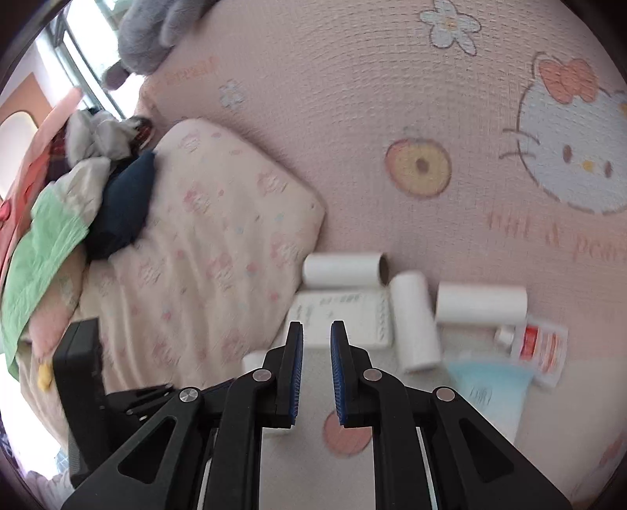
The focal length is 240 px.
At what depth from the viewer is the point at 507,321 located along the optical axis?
0.620ft

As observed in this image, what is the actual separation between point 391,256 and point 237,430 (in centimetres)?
29.8

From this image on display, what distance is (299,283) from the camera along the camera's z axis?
12.59 inches

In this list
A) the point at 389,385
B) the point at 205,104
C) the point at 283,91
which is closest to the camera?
the point at 389,385

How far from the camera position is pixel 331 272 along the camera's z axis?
0.308 meters

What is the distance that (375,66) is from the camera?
0.165 m

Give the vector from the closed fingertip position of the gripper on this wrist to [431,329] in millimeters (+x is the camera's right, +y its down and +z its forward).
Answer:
(122, 31, 96)

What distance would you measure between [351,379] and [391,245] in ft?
0.834

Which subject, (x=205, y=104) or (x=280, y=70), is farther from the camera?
(x=205, y=104)

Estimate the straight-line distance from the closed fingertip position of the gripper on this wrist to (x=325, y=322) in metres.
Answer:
0.178

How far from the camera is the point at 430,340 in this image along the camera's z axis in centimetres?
21.7

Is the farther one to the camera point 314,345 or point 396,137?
point 314,345

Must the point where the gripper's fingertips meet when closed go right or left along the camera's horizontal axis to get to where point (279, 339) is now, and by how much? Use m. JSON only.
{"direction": "left", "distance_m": 0.046}

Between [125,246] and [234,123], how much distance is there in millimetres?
257

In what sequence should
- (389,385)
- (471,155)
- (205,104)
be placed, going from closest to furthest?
(389,385), (471,155), (205,104)

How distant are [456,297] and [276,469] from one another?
293mm

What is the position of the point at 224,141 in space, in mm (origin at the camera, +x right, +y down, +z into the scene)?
(-128, -177, 298)

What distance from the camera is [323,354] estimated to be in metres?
0.293

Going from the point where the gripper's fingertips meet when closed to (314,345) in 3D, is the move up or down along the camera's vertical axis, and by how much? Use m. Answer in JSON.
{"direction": "down", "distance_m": 0.068}

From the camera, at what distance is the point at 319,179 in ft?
1.023

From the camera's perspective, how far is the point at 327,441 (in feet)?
0.728

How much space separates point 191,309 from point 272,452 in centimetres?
21.1

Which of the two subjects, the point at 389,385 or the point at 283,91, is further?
the point at 283,91

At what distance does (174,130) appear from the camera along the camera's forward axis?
314mm

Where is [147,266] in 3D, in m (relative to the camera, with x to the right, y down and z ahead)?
(-0.227, 0.002, 0.273)

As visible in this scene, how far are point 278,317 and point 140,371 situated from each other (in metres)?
0.217

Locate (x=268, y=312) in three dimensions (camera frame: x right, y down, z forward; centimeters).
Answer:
(-5.8, 6.2, 30.4)
